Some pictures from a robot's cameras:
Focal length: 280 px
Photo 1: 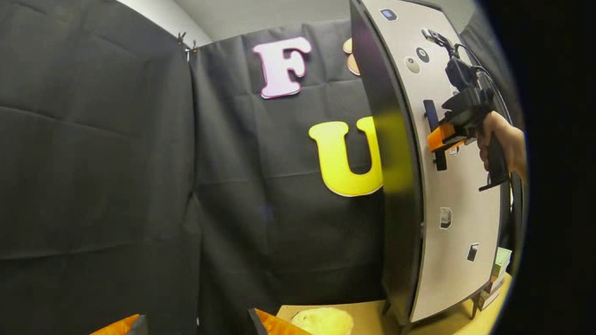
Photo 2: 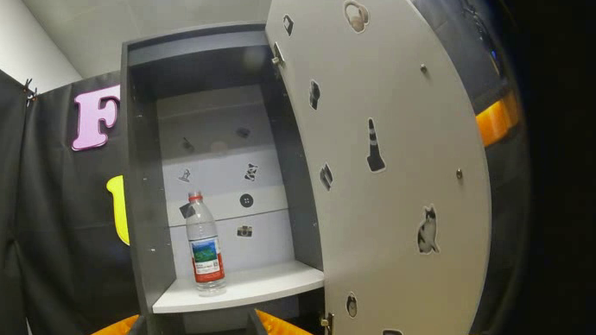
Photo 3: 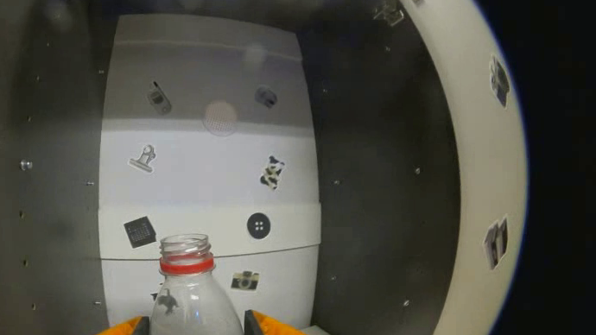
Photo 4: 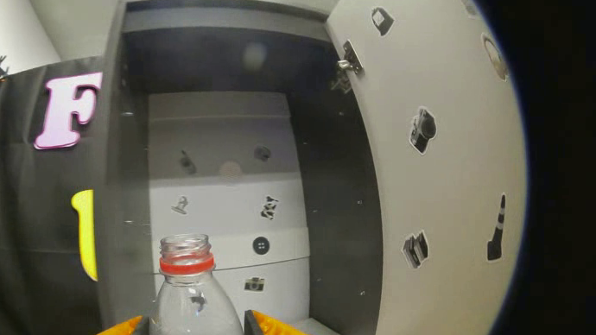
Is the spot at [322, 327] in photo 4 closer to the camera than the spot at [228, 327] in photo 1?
Yes.
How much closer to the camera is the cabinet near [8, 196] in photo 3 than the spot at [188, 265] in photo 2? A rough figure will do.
616 mm.
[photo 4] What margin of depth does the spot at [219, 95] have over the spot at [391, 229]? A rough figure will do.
Approximately 259 mm.
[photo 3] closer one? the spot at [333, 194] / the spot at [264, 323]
The spot at [264, 323].
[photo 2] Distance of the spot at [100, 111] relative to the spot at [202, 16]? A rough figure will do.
Approximately 2081 mm.
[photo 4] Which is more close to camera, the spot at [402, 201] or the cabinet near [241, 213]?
The spot at [402, 201].
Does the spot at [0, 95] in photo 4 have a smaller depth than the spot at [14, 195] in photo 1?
No.
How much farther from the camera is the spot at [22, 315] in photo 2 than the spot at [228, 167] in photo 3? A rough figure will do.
145 mm.
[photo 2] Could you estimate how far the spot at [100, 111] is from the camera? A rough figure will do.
Approximately 1038 mm.
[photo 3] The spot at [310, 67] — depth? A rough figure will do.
Approximately 498 mm.
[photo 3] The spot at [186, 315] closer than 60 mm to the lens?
No.
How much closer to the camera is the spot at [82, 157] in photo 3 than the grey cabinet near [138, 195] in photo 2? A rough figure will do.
251 mm.
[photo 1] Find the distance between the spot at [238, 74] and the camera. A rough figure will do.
Approximately 1345 mm.
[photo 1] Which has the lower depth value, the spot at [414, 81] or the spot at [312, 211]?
The spot at [414, 81].
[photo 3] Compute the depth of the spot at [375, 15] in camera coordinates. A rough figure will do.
Approximately 331 mm.
